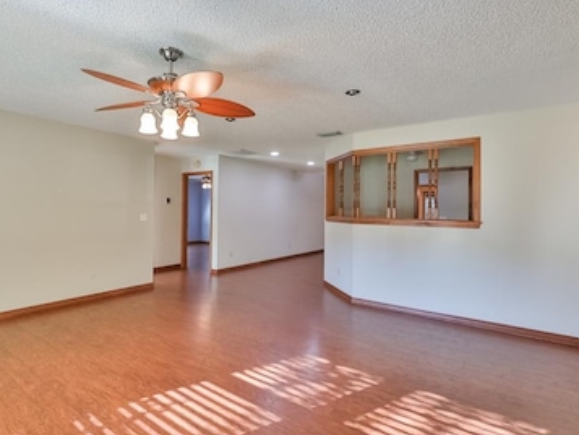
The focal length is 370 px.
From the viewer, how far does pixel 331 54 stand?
2678mm

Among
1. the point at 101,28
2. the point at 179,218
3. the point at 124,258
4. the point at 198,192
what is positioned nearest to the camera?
the point at 101,28

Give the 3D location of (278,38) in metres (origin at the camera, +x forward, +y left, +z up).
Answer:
(2.37, 0.10, 1.13)

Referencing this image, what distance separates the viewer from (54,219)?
4.26 meters

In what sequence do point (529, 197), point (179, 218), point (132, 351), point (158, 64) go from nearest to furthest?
point (158, 64) < point (132, 351) < point (529, 197) < point (179, 218)

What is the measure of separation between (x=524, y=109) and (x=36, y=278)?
5721 millimetres

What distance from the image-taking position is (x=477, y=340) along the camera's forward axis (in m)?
4.13

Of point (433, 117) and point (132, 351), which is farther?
point (433, 117)

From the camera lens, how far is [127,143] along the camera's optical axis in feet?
17.0

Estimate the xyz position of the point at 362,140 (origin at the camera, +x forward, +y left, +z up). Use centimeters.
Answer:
(538, -92, 106)

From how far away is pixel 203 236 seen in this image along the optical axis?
39.3ft

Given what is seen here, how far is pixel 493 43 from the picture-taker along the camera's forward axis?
105 inches

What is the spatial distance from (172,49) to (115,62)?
52cm

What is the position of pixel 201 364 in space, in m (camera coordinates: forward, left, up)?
(3.04, 0.76, -1.22)

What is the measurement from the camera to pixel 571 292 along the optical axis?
417 centimetres

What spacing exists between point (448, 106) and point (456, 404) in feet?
9.18

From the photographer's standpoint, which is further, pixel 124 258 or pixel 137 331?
pixel 124 258

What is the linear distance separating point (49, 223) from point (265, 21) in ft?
12.1

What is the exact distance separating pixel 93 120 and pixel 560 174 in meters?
5.07

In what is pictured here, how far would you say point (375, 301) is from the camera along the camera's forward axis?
5.20 meters

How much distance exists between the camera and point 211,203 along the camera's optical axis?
23.7ft

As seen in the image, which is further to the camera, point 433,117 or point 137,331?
point 433,117

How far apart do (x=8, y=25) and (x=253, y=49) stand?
1511mm
